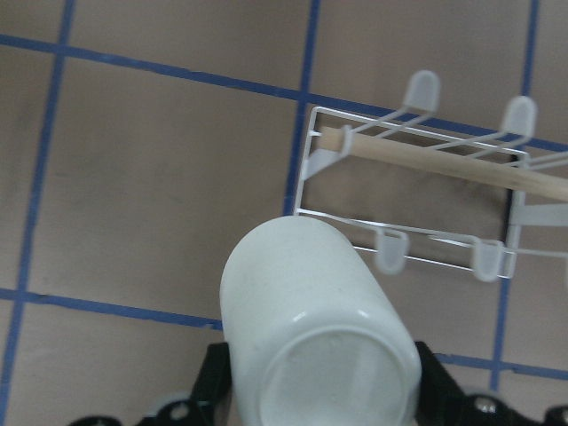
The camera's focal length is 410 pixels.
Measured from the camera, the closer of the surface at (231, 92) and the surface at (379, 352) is the surface at (379, 352).
